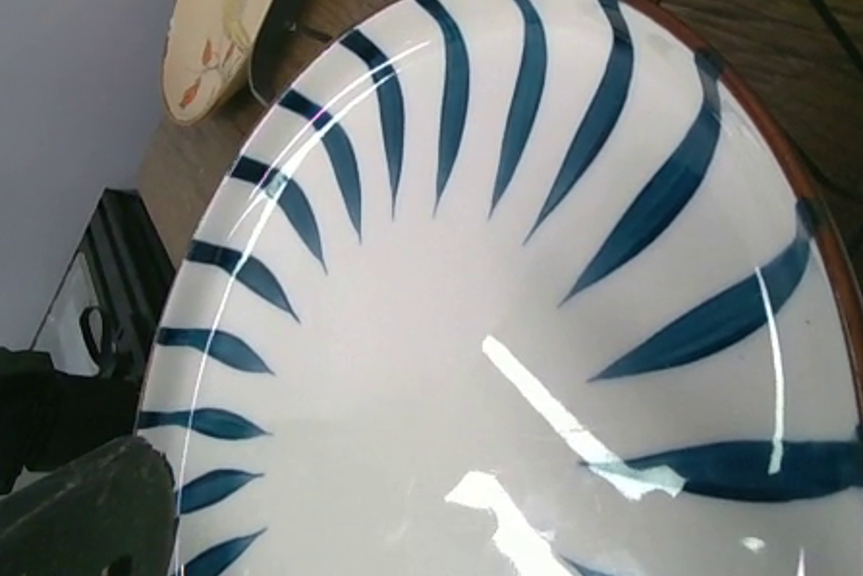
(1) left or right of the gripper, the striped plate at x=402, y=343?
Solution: Left
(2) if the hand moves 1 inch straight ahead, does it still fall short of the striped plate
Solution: Yep
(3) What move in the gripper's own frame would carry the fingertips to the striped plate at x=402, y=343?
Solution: 2.9 cm to the left, then 3.3 cm down, then 7.8 cm forward
